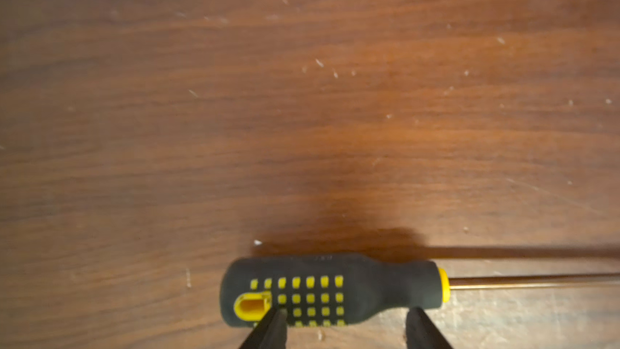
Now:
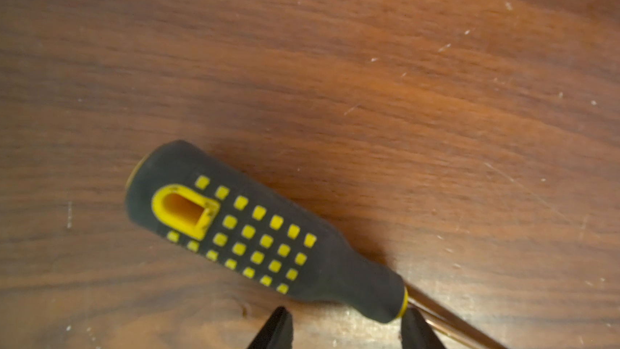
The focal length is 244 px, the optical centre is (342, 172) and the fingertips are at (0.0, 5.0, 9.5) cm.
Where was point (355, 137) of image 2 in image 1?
[384, 181]
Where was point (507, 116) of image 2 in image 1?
[520, 134]
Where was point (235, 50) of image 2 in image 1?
[281, 136]
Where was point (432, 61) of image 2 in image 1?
[440, 105]
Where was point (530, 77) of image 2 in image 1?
[536, 95]
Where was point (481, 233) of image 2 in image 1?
[515, 241]
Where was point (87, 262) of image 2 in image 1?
[204, 310]
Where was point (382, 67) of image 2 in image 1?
[397, 120]
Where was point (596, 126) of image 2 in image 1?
[616, 122]
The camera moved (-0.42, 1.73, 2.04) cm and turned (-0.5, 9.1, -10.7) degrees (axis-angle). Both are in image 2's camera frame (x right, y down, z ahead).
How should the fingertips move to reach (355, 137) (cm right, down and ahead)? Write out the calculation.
Same point in image 1: (384, 181)
Lens distortion: small
Corrected for the turn = (384, 181) rotated by (0.5, -9.1, 10.7) degrees = (343, 183)
Disparity in y = 183 - 137 = 46 px
Pixels from centre = 183 - 172 = 11 px
Depth = (focal length · move down - pixels from centre · move ahead) / disparity = (244 · 1.73 - 11 · 2.04) / 46 = (422.12 - 22.44) / 46 = 399.68 / 46 = 8.7 cm
Right of the camera ≈ 0.4 cm
Down from the camera ≈ -1.1 cm
Offset = (right, down, depth) - fingertips = (0.4, -1.1, 8.7) - (0.0, 5.0, 9.5) = (0.4, -6.1, -0.8) cm
If I closed now, would that point be between the fingertips? no
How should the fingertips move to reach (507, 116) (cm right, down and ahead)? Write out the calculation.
Same point in image 1: (520, 134)
Lens distortion: small
Corrected for the turn = (520, 134) rotated by (0.5, -9.1, 10.7) degrees = (470, 163)
Disparity in y = 163 - 116 = 47 px
Pixels from centre = 163 - 172 = -9 px
Depth = (focal length · move down - pixels from centre · move ahead) / disparity = (244 · 1.73 - (-9) · 2.04) / 47 = (422.12 - (-18.36)) / 47 = 440.48 / 47 = 9.4 cm
Right of the camera ≈ 6.3 cm
Down from the camera ≈ -2.0 cm
Offset = (right, down, depth) - fingertips = (6.3, -2.0, 9.4) - (0.0, 5.0, 9.5) = (6.3, -7.0, -0.1) cm
If I closed now, would that point be between the fingertips? no
